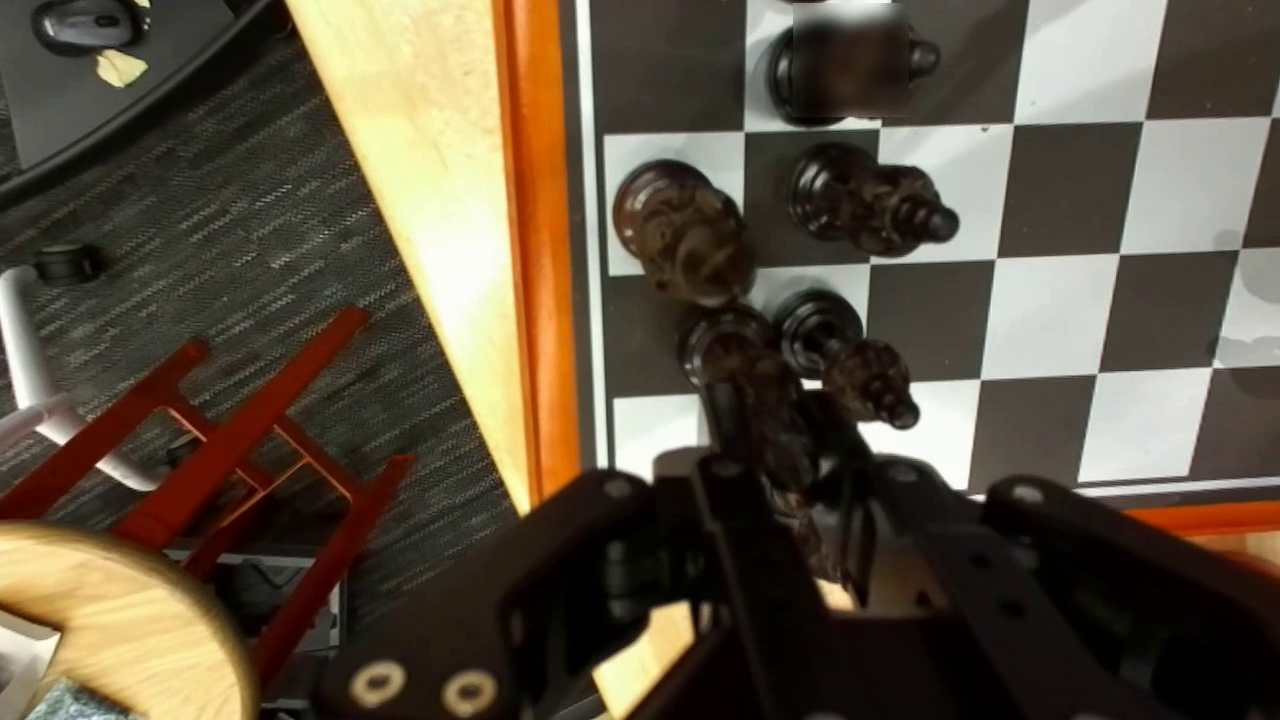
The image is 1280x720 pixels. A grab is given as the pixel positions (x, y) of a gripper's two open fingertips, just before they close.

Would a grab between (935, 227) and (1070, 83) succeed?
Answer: No

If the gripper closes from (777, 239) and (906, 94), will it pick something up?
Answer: No

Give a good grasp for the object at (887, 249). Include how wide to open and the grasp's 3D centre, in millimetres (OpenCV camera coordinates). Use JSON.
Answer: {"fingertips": [[790, 160], [950, 252]], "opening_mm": 48, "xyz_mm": [56, -37, 178]}

